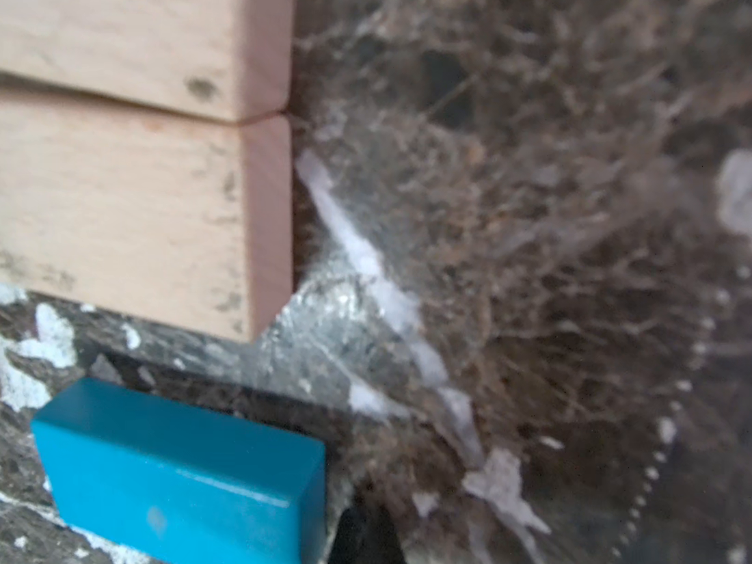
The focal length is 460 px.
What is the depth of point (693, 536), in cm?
7.6
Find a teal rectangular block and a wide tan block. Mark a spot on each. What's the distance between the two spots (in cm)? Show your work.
Teal rectangular block: at (199, 486), depth ≈ 8.3 cm
Wide tan block: at (117, 207), depth ≈ 6.6 cm
Difference across the image ≈ 4.5 cm
Depth difference = 8.3 - 6.6 = 1.7 cm
Straight-line distance = √(difference across the image² + depth difference²) = √(4.5² + 1.7²) = 4.8 cm
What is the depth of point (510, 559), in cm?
9.0
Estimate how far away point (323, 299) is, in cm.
8.0
